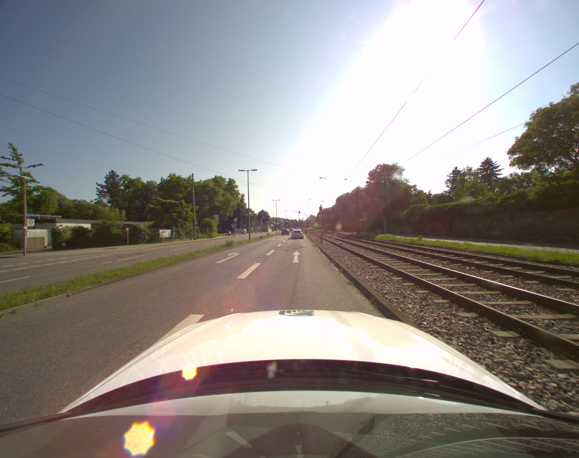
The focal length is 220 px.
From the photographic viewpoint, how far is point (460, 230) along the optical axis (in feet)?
65.6

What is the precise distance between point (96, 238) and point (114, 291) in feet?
80.9

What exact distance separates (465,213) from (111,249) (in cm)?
3362

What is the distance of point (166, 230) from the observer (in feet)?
96.1

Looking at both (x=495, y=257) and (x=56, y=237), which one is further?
(x=56, y=237)

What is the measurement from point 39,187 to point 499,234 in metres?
49.6

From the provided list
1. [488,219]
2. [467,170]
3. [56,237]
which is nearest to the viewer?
[488,219]

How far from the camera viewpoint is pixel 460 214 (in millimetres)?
19470

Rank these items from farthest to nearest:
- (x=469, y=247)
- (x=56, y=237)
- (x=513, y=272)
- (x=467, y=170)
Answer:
1. (x=467, y=170)
2. (x=56, y=237)
3. (x=469, y=247)
4. (x=513, y=272)

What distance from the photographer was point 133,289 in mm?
5756

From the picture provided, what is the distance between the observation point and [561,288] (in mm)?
4768

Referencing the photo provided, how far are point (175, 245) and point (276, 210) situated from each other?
32144 millimetres

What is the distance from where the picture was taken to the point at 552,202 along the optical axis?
1237cm

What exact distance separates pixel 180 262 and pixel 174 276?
2892 mm

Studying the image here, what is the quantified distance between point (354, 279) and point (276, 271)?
2.92 m

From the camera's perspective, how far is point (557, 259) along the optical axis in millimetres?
7796

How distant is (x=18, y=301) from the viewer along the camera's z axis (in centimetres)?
441

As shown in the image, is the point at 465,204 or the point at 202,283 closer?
the point at 202,283

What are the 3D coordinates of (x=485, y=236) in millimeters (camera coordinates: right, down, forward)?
(15318, 670, 17242)

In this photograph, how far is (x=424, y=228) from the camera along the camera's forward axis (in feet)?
83.6

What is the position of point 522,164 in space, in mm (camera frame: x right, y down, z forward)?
(14175, -3827, 13407)

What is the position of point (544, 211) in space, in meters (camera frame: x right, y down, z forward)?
(15.28, -0.96, 13.17)
